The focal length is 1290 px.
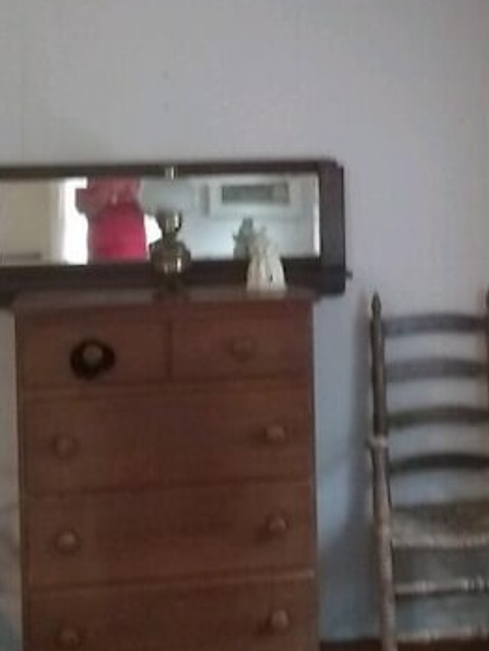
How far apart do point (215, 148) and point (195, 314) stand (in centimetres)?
60

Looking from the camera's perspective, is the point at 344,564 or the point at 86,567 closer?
the point at 86,567

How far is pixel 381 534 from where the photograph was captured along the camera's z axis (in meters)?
3.19

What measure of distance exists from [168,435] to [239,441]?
17 centimetres

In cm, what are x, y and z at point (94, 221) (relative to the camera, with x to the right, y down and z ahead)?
(-39, -28, 338)

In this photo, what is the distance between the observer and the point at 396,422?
350 cm

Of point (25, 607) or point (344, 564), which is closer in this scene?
point (25, 607)

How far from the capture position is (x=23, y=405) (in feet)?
9.91

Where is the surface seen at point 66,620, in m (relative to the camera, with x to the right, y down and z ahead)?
(-0.42, 0.69, 3.10)

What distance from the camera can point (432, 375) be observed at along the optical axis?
3.53m

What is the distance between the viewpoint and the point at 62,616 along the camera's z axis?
310cm

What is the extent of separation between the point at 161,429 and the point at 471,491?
103 centimetres

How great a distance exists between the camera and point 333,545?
364cm

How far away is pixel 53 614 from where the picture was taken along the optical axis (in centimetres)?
309

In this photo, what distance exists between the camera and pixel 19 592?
356cm

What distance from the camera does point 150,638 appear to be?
10.3 feet

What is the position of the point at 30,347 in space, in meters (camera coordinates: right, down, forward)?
(-0.49, 0.05, 3.01)

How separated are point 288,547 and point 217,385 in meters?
0.43

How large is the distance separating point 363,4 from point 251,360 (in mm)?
1066

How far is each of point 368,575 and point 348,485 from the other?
257 mm
